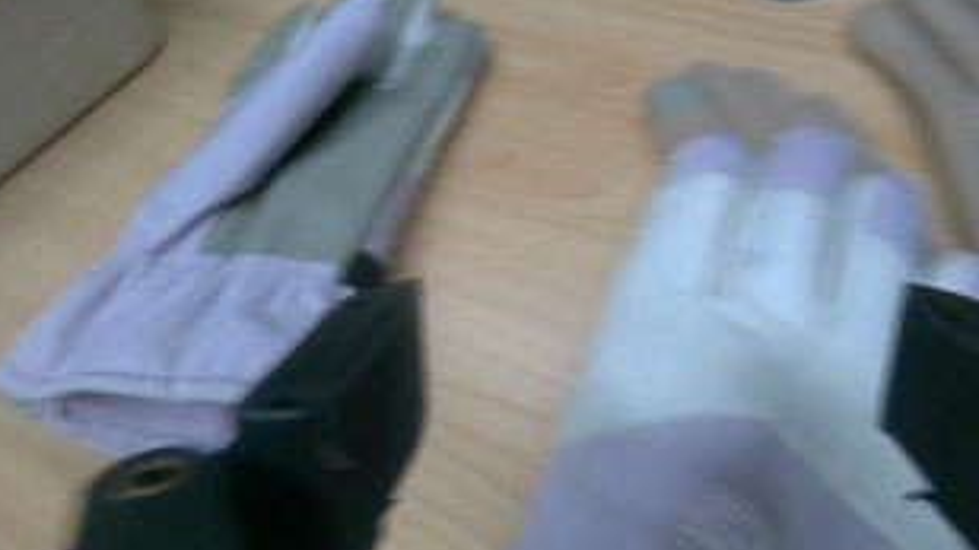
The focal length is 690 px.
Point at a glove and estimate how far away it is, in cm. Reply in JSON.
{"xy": [170, 329], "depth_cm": 21.7}
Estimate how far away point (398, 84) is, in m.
0.297
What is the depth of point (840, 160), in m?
0.218
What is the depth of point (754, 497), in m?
0.156
